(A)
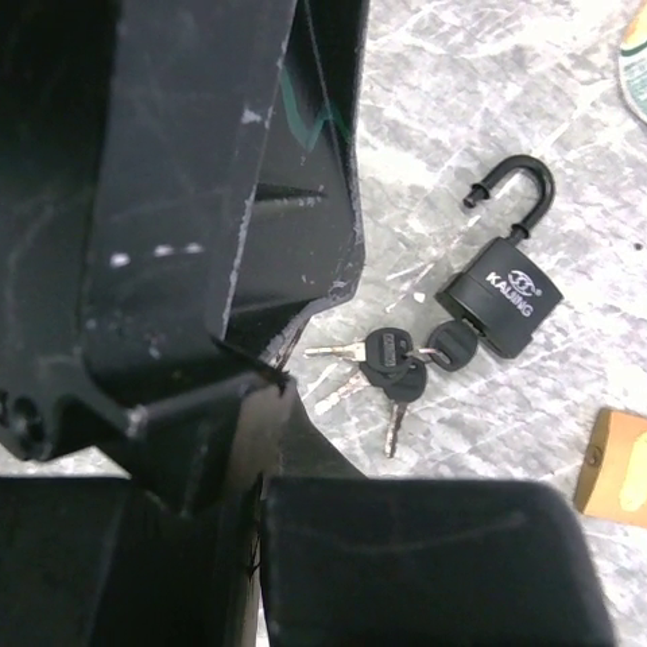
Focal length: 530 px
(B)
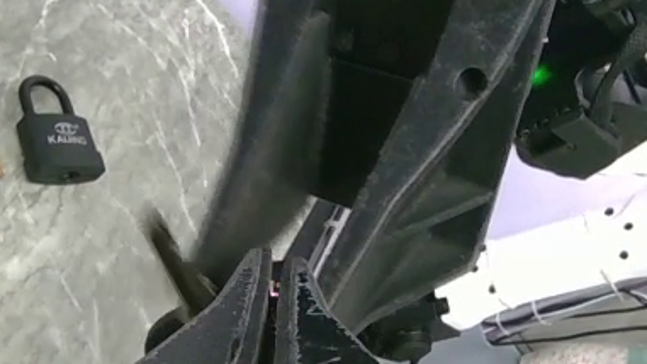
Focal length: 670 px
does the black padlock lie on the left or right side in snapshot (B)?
left
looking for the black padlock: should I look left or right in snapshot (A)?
right
